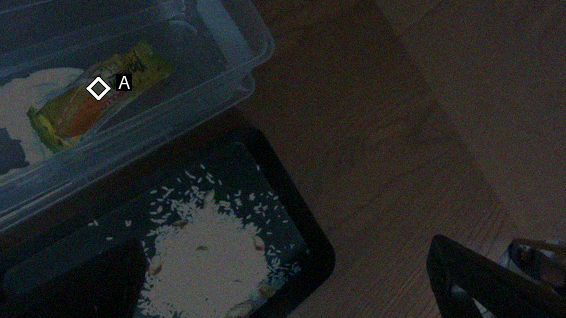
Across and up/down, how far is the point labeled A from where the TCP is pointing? left by 16.9 cm, up by 2.0 cm
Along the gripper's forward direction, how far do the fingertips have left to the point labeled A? 19.2 cm
